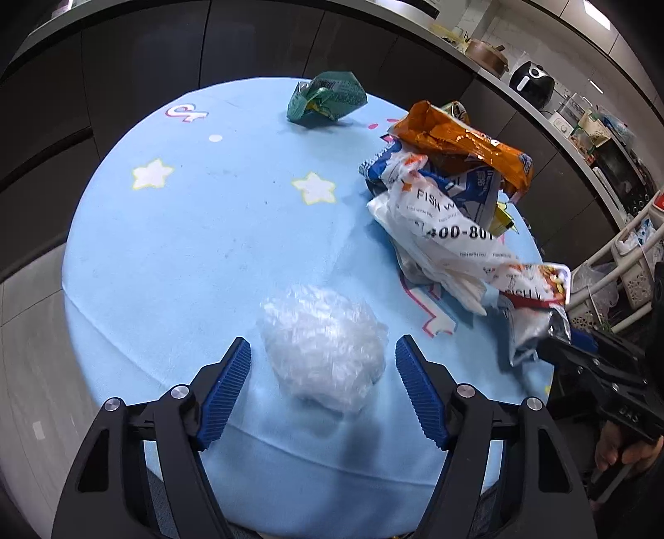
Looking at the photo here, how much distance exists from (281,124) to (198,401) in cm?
26.3

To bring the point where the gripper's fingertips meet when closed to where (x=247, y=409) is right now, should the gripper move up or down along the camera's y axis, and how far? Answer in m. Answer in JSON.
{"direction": "down", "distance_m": 0.027}

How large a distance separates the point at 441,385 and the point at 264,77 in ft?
2.781

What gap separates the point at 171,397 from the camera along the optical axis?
66 mm

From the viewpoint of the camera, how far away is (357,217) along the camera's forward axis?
7.58 inches

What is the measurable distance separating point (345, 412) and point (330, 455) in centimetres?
2.4

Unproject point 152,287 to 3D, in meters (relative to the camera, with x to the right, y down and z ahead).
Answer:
(-0.097, 0.005, 0.119)

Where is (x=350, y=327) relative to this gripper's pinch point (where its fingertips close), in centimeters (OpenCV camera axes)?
(1.1, -1.3, -1.9)

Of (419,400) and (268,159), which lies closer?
(419,400)

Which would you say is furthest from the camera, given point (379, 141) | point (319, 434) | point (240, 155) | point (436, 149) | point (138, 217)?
point (379, 141)

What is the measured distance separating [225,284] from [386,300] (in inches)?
3.92

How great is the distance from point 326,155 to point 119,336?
0.729 ft

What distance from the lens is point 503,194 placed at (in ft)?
1.104

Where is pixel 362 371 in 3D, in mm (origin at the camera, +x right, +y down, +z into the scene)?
(16, 41, 107)

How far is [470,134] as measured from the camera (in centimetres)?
13.4

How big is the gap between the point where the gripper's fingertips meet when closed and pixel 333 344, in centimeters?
2.5

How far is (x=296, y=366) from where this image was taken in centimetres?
10.3

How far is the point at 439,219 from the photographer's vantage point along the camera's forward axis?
0.135 metres

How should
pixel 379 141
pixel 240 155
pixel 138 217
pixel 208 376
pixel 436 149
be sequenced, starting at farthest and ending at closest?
pixel 379 141
pixel 240 155
pixel 436 149
pixel 138 217
pixel 208 376

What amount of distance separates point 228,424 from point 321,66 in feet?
3.055

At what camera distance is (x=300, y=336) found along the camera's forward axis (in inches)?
4.18

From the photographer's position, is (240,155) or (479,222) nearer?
(479,222)

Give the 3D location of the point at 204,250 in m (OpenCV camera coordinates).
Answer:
(-0.073, -0.017, 0.141)

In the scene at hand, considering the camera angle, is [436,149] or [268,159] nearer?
[436,149]

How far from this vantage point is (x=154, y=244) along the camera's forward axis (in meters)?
0.131

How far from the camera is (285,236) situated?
16.3 centimetres

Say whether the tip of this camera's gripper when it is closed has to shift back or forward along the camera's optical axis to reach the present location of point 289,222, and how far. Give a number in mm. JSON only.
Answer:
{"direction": "forward", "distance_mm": 40}
